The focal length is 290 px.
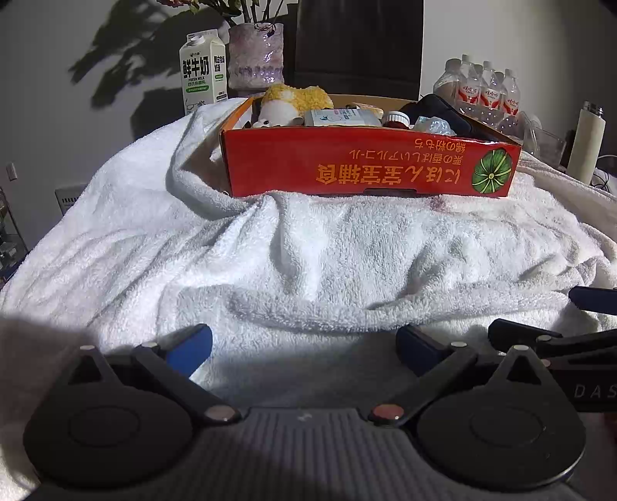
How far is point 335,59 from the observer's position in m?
0.454

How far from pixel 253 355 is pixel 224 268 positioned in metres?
0.058

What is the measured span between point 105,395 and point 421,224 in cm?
21.8

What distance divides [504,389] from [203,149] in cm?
35.5

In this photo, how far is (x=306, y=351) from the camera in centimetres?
14.2

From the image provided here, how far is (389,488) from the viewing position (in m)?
0.037

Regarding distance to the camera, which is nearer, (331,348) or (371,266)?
(331,348)

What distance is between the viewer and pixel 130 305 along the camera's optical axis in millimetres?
137

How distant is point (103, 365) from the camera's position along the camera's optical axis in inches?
2.73

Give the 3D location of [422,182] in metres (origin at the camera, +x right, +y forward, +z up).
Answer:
(0.117, 0.266, 0.076)

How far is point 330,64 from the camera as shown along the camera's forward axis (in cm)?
46.2

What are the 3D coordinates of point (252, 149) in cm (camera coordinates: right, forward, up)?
(-4.7, 23.6, 9.5)

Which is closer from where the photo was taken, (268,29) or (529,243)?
(529,243)

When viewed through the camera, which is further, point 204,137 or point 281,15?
point 281,15

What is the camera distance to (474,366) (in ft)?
0.262

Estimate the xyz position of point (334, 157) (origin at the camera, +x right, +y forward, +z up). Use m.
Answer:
(0.026, 0.245, 0.090)

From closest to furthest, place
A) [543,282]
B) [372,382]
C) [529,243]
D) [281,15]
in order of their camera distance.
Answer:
[372,382], [543,282], [529,243], [281,15]

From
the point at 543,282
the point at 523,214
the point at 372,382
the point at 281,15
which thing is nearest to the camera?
the point at 372,382

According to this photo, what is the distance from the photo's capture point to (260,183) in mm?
260

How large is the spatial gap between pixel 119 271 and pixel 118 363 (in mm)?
128

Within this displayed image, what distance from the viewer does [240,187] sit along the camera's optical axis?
0.261 metres

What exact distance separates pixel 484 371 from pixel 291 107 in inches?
13.84

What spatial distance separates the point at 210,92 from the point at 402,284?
49.0 cm
